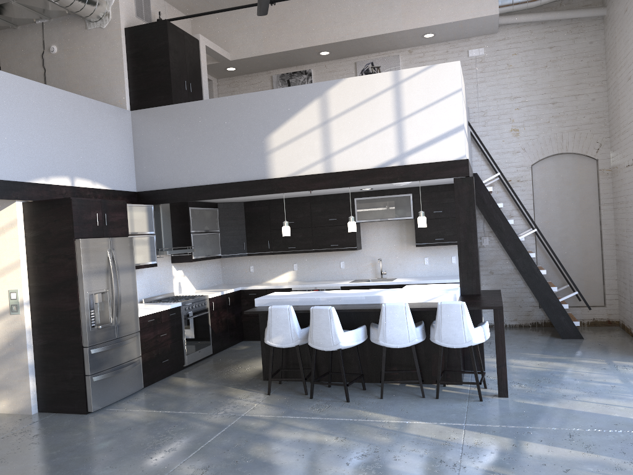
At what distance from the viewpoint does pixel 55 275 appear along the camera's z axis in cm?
556

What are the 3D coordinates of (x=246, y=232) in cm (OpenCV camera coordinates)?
(-116, -23, 918)

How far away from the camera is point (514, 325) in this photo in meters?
8.65

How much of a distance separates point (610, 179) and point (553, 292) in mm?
2057

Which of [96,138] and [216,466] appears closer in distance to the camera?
[216,466]

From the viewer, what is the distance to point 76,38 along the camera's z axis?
765cm

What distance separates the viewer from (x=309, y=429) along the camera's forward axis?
4.69 metres

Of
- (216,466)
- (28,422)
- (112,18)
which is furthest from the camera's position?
(112,18)

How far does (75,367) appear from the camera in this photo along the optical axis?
5.53 meters

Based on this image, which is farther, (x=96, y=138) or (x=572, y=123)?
(x=572, y=123)

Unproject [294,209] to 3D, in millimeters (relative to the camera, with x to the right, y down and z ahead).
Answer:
(-357, -595, 8911)

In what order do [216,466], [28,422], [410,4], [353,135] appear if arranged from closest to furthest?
[216,466] < [28,422] < [353,135] < [410,4]

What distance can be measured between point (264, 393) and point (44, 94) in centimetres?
404

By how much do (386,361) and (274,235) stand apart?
3.71 metres

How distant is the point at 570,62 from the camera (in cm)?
826

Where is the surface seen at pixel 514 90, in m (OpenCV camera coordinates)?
(3.07, -2.41, 8.52)

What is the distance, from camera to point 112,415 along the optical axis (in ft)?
17.8

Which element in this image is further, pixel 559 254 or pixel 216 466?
pixel 559 254

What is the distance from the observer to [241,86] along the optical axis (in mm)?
9901

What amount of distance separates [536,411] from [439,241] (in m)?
3.78

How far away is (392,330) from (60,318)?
3.35m

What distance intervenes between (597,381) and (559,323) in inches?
84.4

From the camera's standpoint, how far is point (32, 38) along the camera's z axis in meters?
7.87
